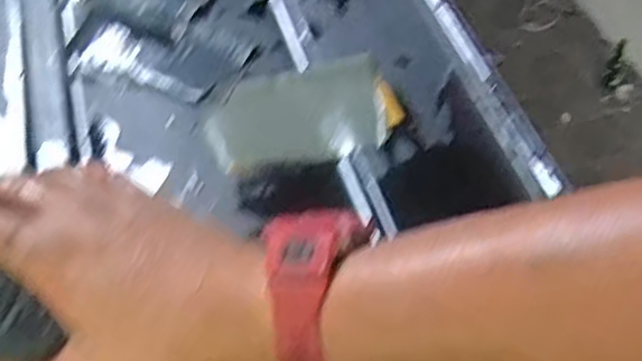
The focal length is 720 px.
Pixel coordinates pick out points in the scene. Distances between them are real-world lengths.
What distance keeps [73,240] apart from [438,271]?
0.166 metres

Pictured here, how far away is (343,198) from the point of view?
423 mm

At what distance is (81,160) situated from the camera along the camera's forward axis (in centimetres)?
42.5

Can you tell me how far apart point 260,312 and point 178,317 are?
0.124 feet

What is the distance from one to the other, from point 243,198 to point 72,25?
197 mm

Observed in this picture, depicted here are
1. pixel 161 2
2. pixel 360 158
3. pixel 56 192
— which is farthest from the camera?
pixel 161 2

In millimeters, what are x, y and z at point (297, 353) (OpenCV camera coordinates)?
(-10, 76, 315)

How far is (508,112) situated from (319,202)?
17.7 cm

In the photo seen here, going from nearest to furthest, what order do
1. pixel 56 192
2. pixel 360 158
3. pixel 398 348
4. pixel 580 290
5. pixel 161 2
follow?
pixel 580 290 < pixel 398 348 < pixel 56 192 < pixel 360 158 < pixel 161 2

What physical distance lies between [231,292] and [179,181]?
12.3cm

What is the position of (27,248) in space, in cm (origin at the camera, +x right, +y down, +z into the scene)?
(-13.4, 3.1, 32.2)

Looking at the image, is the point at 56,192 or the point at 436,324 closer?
the point at 436,324

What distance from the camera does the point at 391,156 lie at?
435 mm

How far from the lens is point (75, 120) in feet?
1.479

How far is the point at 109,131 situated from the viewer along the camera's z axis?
44.7 cm

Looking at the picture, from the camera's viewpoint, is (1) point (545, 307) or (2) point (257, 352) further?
(2) point (257, 352)

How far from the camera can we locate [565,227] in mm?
284

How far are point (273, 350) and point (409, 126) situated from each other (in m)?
0.188

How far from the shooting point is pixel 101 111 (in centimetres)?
45.9

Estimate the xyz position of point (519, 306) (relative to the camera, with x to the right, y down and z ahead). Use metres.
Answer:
(0.077, 0.049, 0.282)

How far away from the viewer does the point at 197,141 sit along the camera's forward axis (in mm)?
440

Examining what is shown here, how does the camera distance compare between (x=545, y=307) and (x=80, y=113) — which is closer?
(x=545, y=307)

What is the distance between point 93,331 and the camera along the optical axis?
320 millimetres
